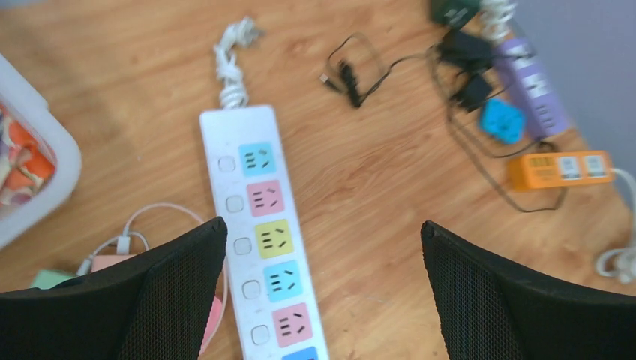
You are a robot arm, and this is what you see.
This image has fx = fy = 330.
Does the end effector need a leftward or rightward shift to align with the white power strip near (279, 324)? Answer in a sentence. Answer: To reach the white power strip near (279, 324), the hand has to go left.
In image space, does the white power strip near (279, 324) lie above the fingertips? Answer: No.
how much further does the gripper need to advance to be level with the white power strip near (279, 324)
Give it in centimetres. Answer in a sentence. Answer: The approach depth from the fingertips to the white power strip near (279, 324) is about 1.2 centimetres.
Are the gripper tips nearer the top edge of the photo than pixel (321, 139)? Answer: No.
